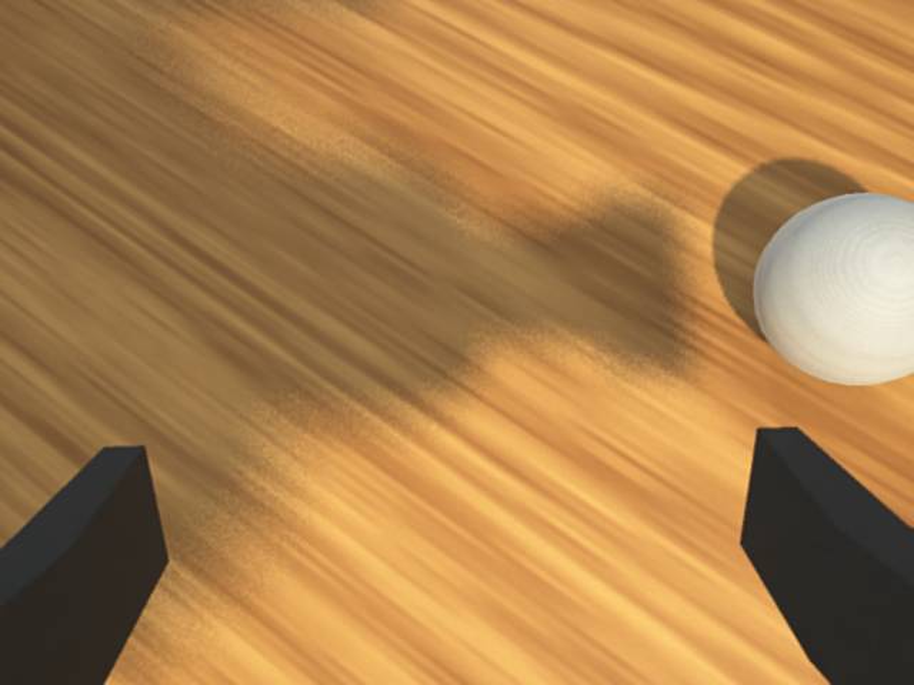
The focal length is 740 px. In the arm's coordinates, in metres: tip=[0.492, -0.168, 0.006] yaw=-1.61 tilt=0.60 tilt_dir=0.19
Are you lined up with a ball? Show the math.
Ball: pixel (841, 290)
Going straight down, the gripper lands at: (507, 490)
Gap right in the picture ≈ 0.067 m
Gap up in the picture ≈ 0.035 m
Picture right, in the arm's axes = (cos(yaw), sin(yaw)) = (cos(-1.61), sin(-1.61)) = (-0.039, -0.999)
Picture up, in the arm's axes = (-sin(yaw), cos(yaw)) = (0.999, -0.039)
Move = gap right × picture right + gap up × picture up = 0.067 × (-0.039, -0.999) + 0.035 × (0.999, -0.039) = (0.032, -0.068) m
Target = tip + move = (0.492, -0.168) + (0.032, -0.068) = (0.524, -0.236) m
Length of the move = √(0.032² + (-0.068)²) = 0.075 m
Lined up (within 0.02 m)? 0.075 ≥ 0.02, so no
